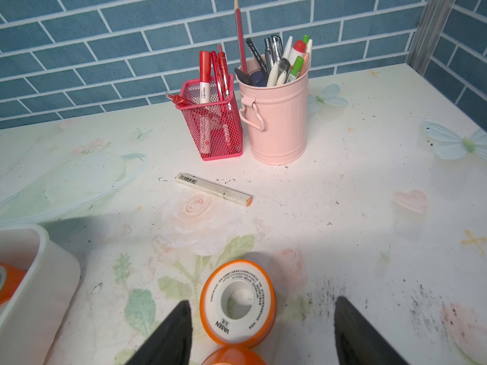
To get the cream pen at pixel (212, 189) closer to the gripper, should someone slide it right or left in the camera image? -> right
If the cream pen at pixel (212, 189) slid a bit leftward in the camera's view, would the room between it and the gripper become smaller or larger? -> larger
